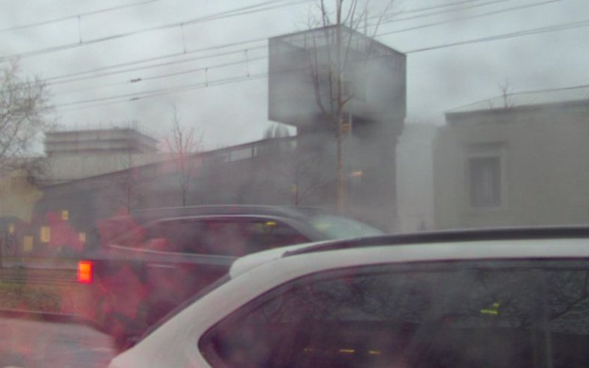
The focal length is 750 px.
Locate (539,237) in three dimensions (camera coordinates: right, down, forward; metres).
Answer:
(0.58, 0.13, 2.01)

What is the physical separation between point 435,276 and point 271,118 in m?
44.4

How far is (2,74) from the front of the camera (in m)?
75.3

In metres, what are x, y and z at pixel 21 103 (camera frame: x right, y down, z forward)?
(-27.80, -8.26, 73.86)

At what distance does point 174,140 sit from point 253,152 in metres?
21.1

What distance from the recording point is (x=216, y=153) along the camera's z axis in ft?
158

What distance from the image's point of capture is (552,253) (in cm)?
204

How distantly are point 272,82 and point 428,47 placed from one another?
44.4 m

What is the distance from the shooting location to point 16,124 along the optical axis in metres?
73.8

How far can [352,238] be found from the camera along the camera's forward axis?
2256 mm

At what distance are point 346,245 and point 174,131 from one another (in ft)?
77.9

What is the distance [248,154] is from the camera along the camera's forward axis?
4692 cm

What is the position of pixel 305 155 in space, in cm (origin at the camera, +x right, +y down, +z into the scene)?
(47, -158, 4502)

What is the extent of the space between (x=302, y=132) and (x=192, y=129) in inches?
929

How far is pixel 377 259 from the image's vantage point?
219cm

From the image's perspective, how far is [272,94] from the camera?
1828 inches

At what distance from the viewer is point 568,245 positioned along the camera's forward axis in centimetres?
196
